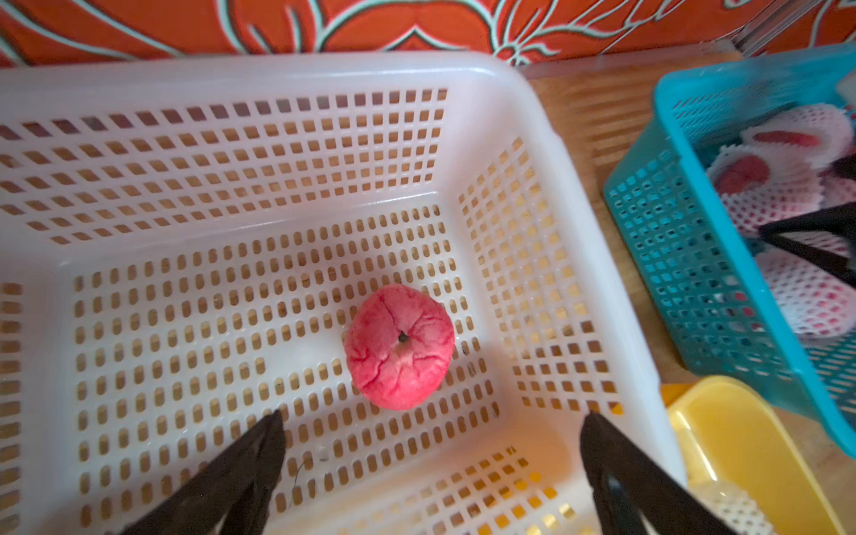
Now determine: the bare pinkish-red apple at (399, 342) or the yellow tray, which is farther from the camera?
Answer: yellow tray
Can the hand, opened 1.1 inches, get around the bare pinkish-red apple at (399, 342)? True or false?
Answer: False.
